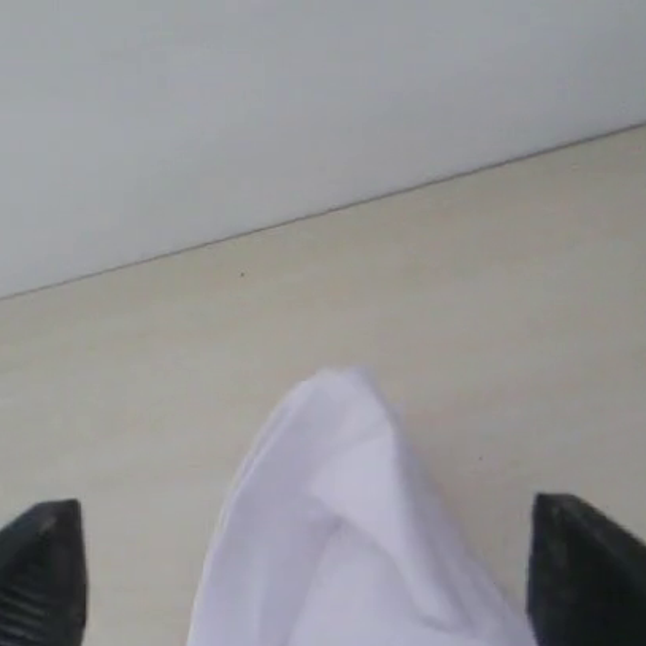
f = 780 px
- The shirt @ (351, 603) is to the right of the end effector, true? Reply YES or NO.
= YES.
- How far must I push the gripper forward so the fingertips line up with the shirt @ (351, 603) in millimeters? Roughly is fine.
= 93
